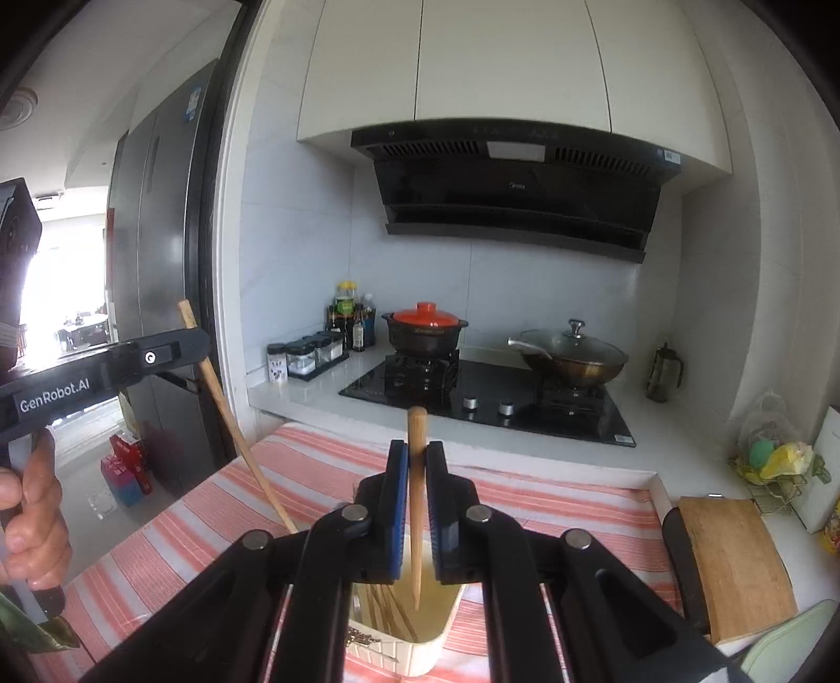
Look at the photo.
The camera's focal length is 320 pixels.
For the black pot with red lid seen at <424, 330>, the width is 220 millimeters.
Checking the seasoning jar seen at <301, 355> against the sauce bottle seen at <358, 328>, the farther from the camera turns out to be the sauce bottle.
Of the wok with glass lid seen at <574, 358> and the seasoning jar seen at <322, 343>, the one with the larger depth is the seasoning jar.
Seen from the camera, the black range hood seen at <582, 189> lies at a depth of 747 millimeters.
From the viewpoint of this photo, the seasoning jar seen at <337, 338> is 1056 millimeters away.
